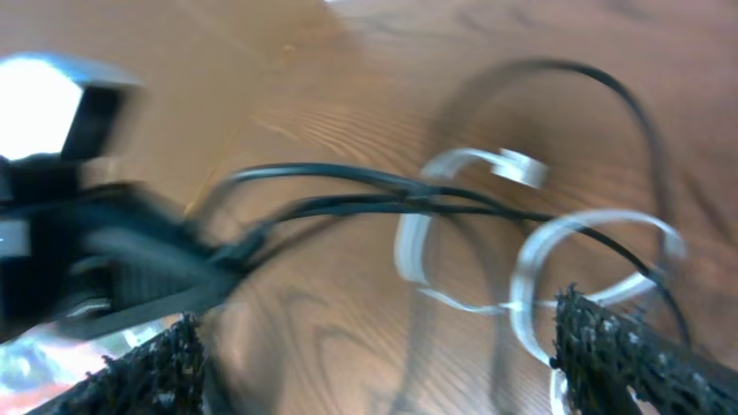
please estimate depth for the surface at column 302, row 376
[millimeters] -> Its depth is about 439 millimeters.
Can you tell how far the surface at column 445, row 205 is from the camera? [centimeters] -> Depth: 40.1 centimeters.
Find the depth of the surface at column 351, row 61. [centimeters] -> Looks like 67.3 centimeters.
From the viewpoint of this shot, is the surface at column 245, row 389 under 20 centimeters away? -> no
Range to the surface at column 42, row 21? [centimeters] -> Its depth is about 64.5 centimeters.
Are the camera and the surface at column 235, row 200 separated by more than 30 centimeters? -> yes
